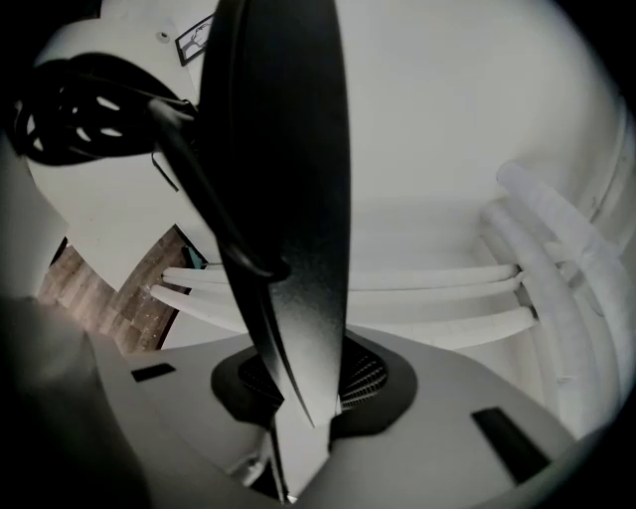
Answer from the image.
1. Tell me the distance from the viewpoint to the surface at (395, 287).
44.0 centimeters
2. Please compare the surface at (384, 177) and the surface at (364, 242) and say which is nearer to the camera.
the surface at (384, 177)
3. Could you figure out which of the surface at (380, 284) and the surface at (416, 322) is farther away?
the surface at (380, 284)
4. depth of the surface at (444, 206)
55.9 centimeters
